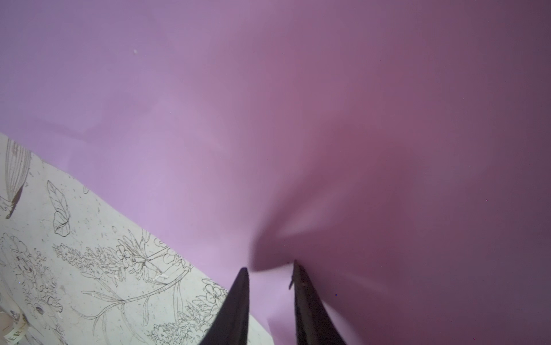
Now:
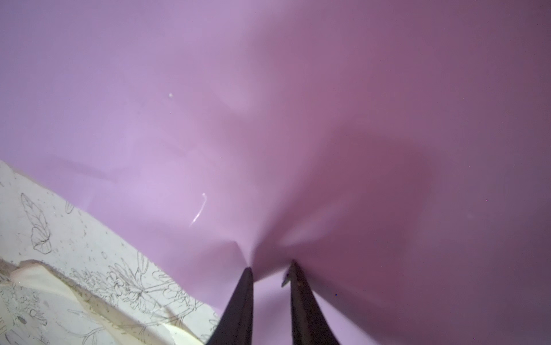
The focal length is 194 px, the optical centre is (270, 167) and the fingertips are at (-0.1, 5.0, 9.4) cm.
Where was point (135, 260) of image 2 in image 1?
[140, 230]
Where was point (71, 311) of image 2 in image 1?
[84, 292]
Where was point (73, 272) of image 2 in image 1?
[88, 250]
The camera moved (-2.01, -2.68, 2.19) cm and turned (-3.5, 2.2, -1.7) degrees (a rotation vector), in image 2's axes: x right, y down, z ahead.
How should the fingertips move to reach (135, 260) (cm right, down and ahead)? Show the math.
In image 1: (140, 230)
Lens distortion: small
Without the rotation = (140, 230) rotated by (3.5, -2.2, 1.7) degrees = (130, 215)
Shift in y = 215 - 260 = -45 px
Pixels from centre = 215 - 167 = 48 px
Depth = (focal length × move down - pixels from centre × move ahead) / shift = (194 × (-2.68) - 48 × 2.19) / (-45) = (-519.92 - 105.12) / (-45) = -625.04 / (-45) = 13.9 cm
Right of the camera ≈ -9.7 cm
Down from the camera ≈ 6.2 cm
Offset = (right, down, depth) - fingertips = (-9.7, 6.2, 13.9) - (-0.1, 5.0, 9.4) = (-9.6, 1.2, 4.5) cm
Between the fingers? no
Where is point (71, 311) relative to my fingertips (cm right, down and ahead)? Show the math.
In image 1: (84, 292)
Lens distortion: small
Without the rotation = (84, 292) rotated by (3.5, -2.2, 1.7) degrees = (73, 275)
Shift in y = 275 - 311 = -36 px
Pixels from centre = 275 - 167 = 108 px
Depth = (focal length × move down - pixels from centre × move ahead) / shift = (194 × (-2.68) - 108 × 2.19) / (-36) = (-519.92 - 236.52) / (-36) = -756.44 / (-36) = 21.0 cm
Right of the camera ≈ -21.6 cm
Down from the camera ≈ 14.6 cm
Offset = (right, down, depth) - fingertips = (-21.6, 14.6, 21.0) - (-0.1, 5.0, 9.4) = (-21.5, 9.6, 11.6) cm
Between the fingers? no
